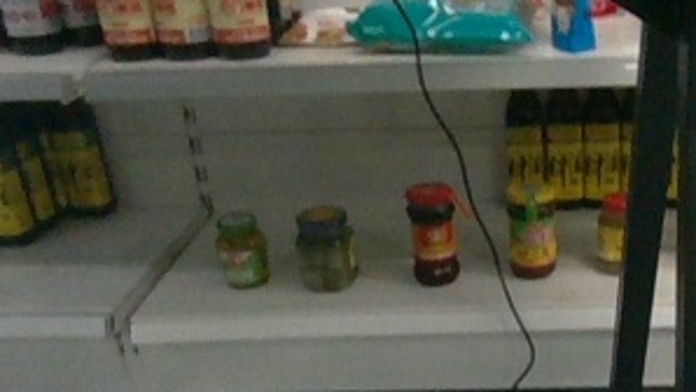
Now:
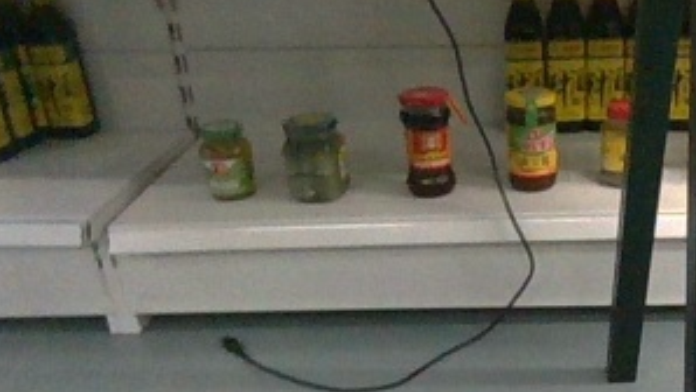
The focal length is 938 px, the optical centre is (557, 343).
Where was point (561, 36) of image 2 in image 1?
[560, 120]
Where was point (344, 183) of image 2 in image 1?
[353, 271]
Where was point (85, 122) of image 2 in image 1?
[104, 202]
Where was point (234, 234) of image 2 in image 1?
[250, 324]
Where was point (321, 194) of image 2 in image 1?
[332, 284]
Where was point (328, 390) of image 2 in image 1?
out of view
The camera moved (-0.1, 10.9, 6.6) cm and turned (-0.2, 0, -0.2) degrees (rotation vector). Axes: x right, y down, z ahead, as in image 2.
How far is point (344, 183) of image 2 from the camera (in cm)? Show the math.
Same point in image 1: (353, 271)
Lens distortion: small
With the camera's turn undone = (353, 271) rotated by (0.2, 0, 0.2) degrees = (353, 267)
Parallax in y = 267 - 183 = 84 px
Pixels from centre = 267 - 343 = -76 px
Depth = (focal length * move down - pixels from centre * move ahead) / parallax = (938 * 10.9 - (-76) * 6.6) / 84 = (10224.2 - (-501.6)) / 84 = 10725.8 / 84 = 127.7 cm
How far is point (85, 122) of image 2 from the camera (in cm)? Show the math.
Same point in image 1: (104, 202)
Lens distortion: small
With the camera's turn undone = (104, 202) rotated by (0.2, 0, 0.2) degrees = (104, 197)
Parallax in y = 197 - 122 = 75 px
Pixels from centre = 197 - 343 = -146 px
Depth = (focal length * move down - pixels from centre * move ahead) / parallax = (938 * 10.9 - (-146) * 6.6) / 75 = (10224.2 - (-963.6)) / 75 = 11187.8 / 75 = 149.2 cm
